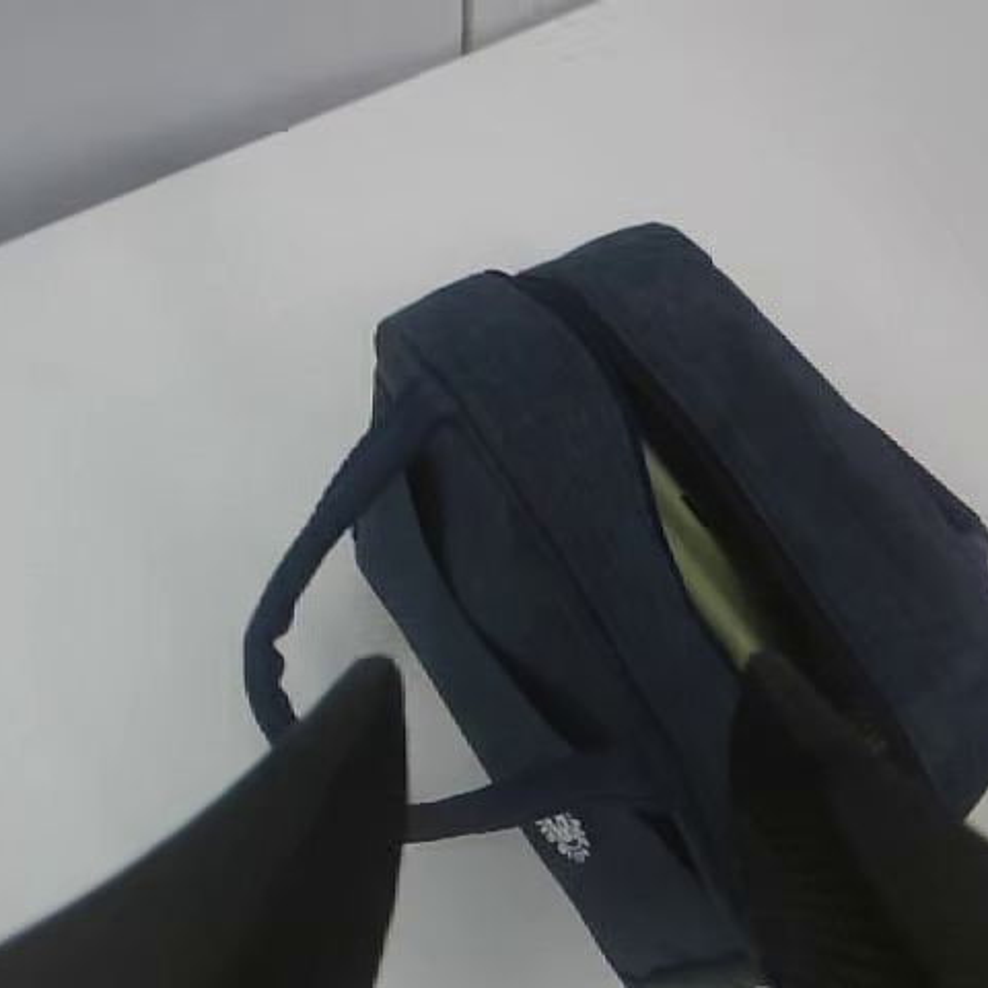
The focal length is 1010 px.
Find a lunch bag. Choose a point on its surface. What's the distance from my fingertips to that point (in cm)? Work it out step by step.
Where the fingertips would meet: at (570, 727), depth: about 12.0 cm
Lunch bag: at (608, 495), depth: about 26.9 cm
Forward = object depth - fingertip depth = 26.9 - 12.0 = 14.9 cm
Right of the fingertips: about 1.3 cm
Down from the fingertips: about -2.3 cm
Distance = sqrt(forward^2 + right^2 + down^2) = sqrt(14.9^2 + 1.3^2 + (-2.3)^2) = 15.1 cm
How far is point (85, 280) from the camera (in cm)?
49.8
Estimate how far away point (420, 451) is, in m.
0.30
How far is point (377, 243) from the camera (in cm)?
52.5
